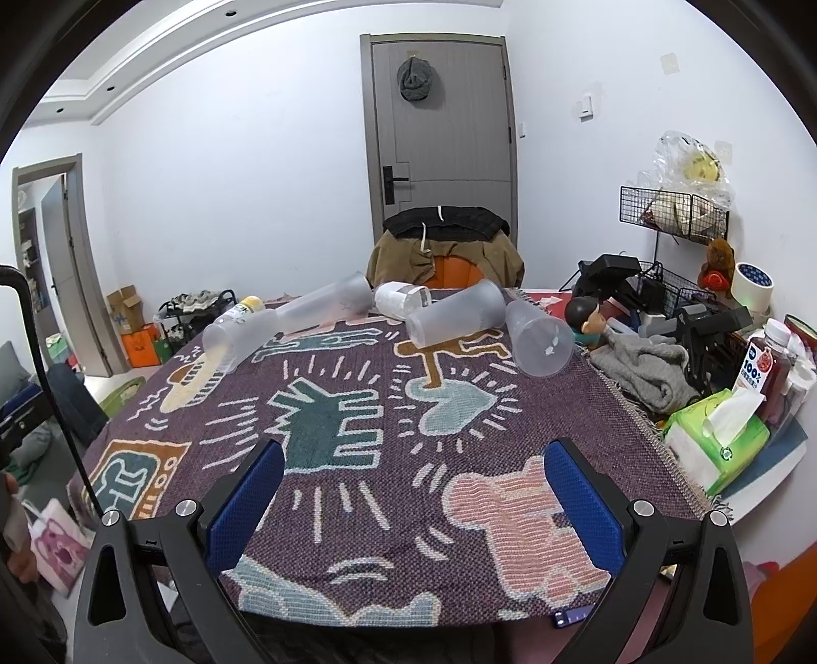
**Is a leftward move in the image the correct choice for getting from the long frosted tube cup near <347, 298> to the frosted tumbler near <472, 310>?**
No.

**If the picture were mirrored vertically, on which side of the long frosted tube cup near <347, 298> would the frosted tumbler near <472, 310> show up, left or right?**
Right.

